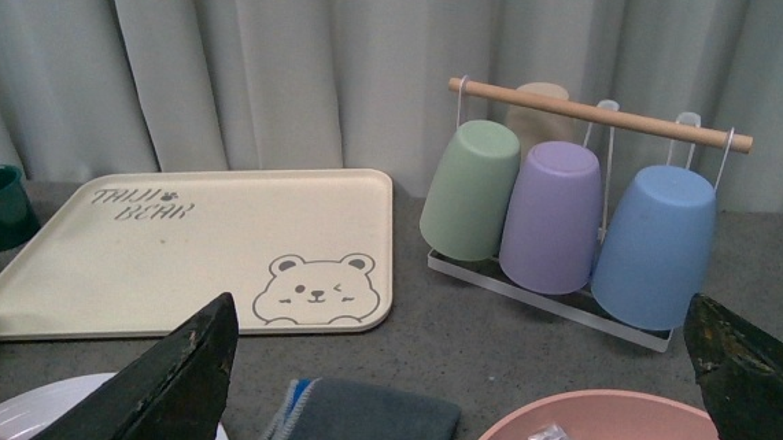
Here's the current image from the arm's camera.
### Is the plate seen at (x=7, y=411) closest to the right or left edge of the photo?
left

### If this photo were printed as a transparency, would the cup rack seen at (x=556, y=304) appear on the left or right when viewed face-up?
right

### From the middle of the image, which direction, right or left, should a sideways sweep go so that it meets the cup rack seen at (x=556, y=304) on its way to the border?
right

